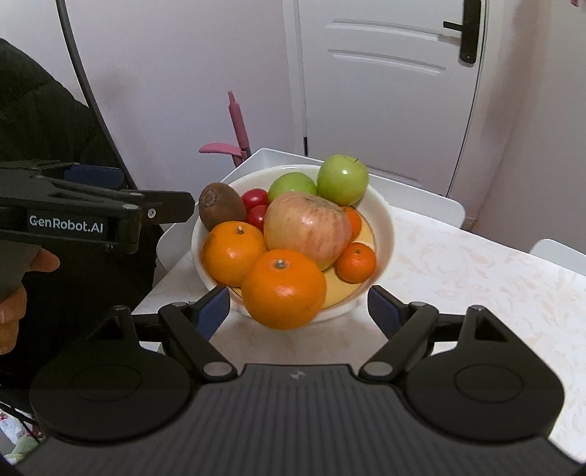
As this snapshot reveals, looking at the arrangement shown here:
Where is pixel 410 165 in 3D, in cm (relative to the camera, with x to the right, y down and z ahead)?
(53.8, -28.8, 118.1)

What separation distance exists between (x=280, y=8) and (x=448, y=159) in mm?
992

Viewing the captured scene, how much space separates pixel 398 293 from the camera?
0.24 m

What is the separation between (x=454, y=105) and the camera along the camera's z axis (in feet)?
2.89

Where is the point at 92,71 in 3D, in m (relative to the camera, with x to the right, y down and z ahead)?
(-0.477, -0.365, 0.426)

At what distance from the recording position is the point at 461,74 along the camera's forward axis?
780 millimetres

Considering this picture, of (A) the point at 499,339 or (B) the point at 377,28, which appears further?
(B) the point at 377,28

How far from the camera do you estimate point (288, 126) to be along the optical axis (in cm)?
130.9

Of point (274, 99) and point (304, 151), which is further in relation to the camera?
point (304, 151)

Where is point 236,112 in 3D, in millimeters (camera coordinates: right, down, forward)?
(-109, -208, 460)

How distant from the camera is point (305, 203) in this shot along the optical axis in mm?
213

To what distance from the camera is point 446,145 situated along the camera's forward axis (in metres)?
1.02

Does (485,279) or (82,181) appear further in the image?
(485,279)

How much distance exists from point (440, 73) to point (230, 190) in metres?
1.01

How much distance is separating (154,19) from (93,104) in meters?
0.39

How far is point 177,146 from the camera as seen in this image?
2.514ft

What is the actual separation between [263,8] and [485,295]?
1.15 m

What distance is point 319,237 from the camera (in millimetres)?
205

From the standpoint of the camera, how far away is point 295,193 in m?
0.23

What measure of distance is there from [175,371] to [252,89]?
109.9 cm

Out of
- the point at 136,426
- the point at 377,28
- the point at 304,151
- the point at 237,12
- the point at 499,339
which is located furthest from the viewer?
the point at 304,151

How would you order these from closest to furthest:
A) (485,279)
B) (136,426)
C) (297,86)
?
(136,426)
(485,279)
(297,86)

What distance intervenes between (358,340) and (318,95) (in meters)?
1.19
